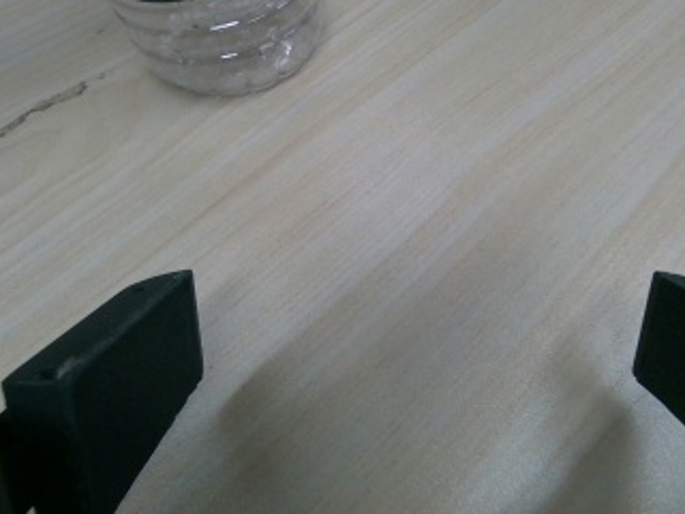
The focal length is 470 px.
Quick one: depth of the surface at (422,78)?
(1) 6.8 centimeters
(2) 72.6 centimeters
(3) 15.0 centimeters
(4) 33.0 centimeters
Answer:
3
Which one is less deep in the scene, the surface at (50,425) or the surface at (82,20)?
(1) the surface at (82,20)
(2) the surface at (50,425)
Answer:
2
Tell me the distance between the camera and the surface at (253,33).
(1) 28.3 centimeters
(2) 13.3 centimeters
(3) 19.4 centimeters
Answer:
2
